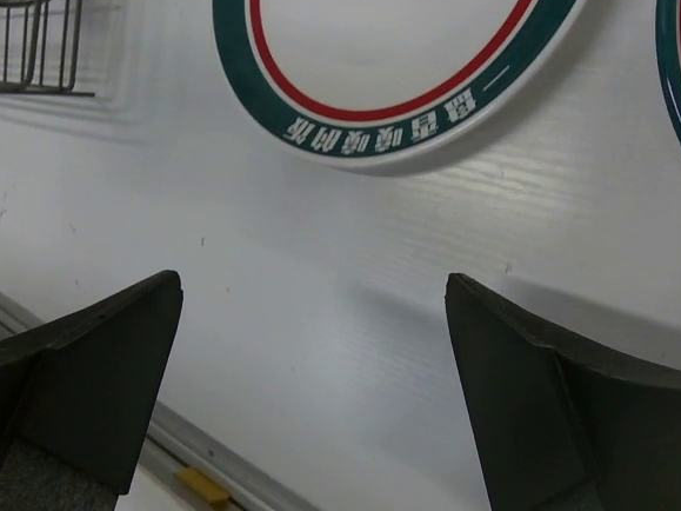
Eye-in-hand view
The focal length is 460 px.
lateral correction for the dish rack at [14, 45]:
Left.
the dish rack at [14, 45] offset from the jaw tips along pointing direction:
29cm.
